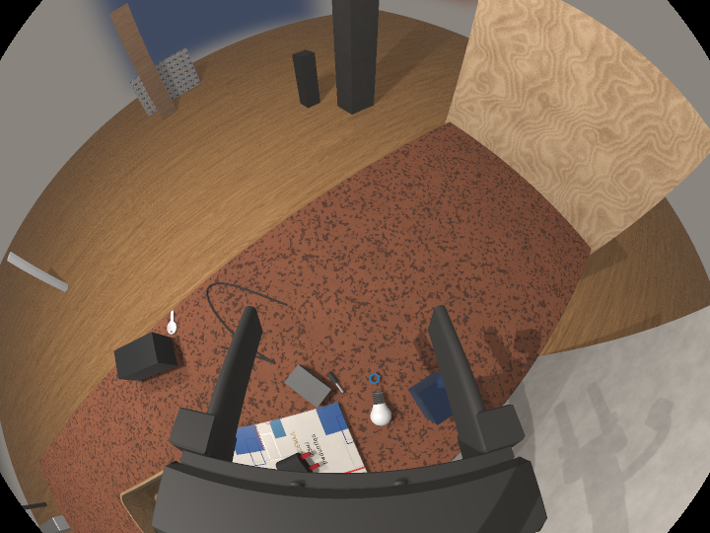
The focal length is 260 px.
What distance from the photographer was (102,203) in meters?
1.350

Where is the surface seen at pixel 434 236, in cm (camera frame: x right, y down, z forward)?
(14.8, -5.6, 45.8)

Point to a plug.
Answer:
[334,380]

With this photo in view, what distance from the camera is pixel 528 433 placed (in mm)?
555

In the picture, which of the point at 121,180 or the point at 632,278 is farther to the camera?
the point at 121,180

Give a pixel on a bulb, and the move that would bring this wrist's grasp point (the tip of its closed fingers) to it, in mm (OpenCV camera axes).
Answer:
(380, 410), offset (41, 171, 178)

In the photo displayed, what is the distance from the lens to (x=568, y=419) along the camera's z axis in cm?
44.8

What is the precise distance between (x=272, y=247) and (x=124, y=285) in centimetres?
137.9

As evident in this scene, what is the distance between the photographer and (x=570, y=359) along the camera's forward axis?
663mm

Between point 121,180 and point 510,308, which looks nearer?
point 510,308

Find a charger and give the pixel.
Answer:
[297,463]

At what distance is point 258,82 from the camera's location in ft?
6.074

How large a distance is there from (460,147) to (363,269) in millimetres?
415

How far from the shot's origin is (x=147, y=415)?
0.316 m

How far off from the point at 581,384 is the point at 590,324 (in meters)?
0.785

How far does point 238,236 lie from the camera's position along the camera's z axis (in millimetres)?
1189

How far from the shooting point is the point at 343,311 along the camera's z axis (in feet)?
1.327

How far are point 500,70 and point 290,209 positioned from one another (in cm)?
109.0

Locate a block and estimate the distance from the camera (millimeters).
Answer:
(308,385), 338 millimeters

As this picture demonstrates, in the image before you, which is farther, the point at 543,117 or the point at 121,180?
the point at 121,180

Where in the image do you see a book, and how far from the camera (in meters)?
(302, 438), 0.316 meters

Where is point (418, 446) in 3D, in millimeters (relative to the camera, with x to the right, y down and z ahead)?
(98, 278, 318)

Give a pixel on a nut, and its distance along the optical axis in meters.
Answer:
[378,379], 0.355 meters
